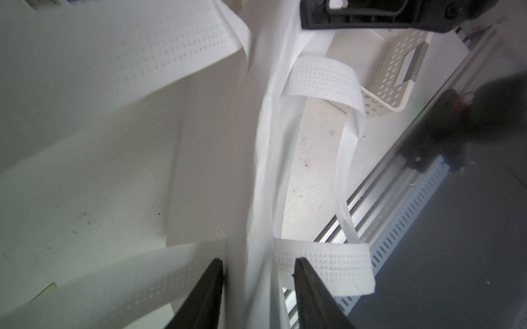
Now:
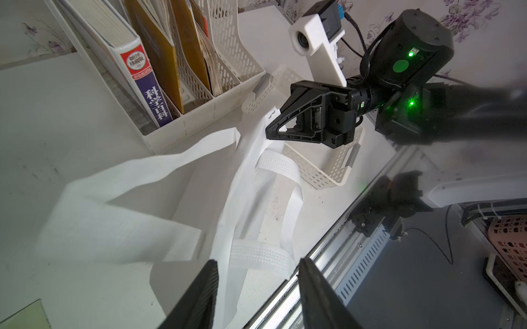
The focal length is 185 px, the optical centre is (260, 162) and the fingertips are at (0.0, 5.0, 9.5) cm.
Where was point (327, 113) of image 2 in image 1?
out of view
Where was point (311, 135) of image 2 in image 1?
[395, 8]
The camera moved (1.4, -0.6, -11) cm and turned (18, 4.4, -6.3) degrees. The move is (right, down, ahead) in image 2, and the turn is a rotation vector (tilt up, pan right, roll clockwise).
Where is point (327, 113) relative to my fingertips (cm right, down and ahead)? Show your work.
In image 1: out of view, so can't triangulate
Depth by eye ≈ 22.9 cm
Right of the camera ≈ 8.3 cm
Down from the camera ≈ -5.7 cm
From the fingertips = (right, down, depth) − fingertips = (8.3, -5.7, 22.9) − (0.0, 5.0, 9.5) = (8.3, -10.7, 13.4) cm
Would closing now pinch that exact spot? no
